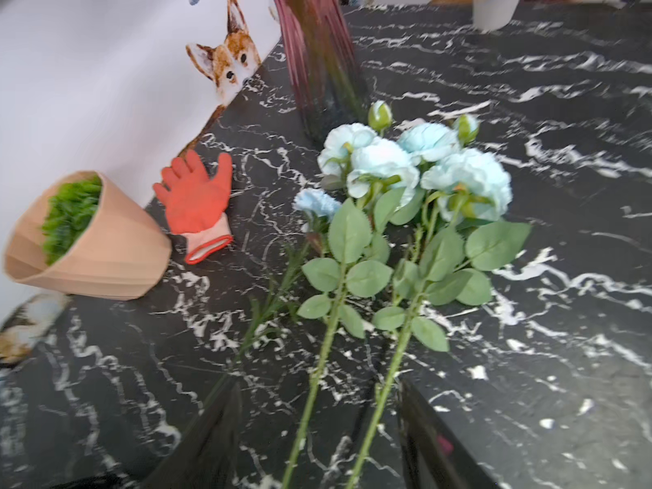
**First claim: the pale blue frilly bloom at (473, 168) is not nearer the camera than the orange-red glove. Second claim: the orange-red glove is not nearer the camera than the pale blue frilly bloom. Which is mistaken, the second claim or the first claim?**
The first claim

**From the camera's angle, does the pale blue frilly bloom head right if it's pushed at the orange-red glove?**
No

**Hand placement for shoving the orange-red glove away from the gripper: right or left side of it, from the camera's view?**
Right

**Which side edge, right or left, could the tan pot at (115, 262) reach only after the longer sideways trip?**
Right

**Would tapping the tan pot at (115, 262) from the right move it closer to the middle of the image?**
No

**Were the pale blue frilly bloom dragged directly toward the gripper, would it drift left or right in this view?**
Left

